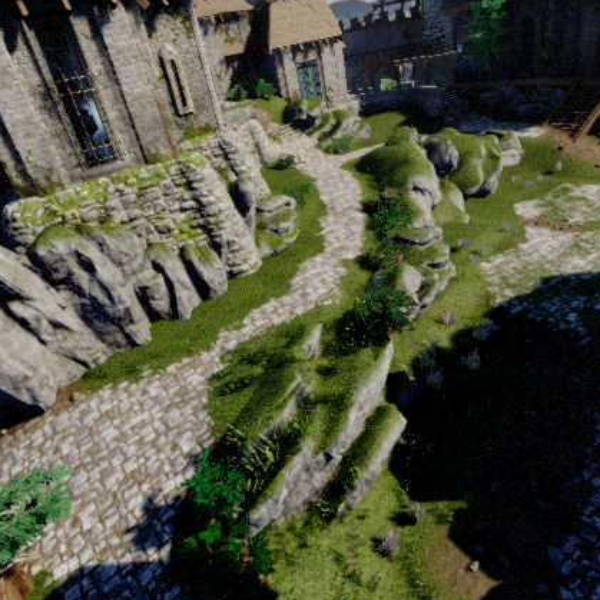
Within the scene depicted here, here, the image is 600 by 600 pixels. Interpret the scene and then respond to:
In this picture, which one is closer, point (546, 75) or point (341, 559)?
point (341, 559)

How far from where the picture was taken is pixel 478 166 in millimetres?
27837

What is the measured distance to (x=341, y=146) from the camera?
33.4 metres

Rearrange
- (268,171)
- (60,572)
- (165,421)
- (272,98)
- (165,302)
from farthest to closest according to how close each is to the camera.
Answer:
(272,98), (268,171), (165,302), (165,421), (60,572)

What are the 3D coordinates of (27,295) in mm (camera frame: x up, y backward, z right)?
(153, -14958, -8607)

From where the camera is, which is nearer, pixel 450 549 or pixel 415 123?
pixel 450 549

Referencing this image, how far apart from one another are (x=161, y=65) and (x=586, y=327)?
780 inches

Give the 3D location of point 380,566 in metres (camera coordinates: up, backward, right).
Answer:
(-6.14, -10.57, 1.87)

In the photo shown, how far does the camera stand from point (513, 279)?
63.7ft

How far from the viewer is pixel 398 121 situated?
40813 millimetres

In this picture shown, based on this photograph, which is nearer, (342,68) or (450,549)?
(450,549)

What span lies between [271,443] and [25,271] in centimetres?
1023

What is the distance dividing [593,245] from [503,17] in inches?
1221

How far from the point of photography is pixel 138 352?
1619 cm

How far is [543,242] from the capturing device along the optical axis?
21.8m

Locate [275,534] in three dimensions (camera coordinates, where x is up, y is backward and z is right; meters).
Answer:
(-5.36, -10.56, -0.53)

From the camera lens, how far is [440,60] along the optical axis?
2284 inches

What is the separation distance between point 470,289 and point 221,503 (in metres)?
13.3

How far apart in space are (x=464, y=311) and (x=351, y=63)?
181 ft

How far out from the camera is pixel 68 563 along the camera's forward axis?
1092 centimetres

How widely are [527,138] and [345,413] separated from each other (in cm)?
2862

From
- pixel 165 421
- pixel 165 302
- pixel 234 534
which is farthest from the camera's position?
pixel 165 302

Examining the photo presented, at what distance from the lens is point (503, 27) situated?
130 feet
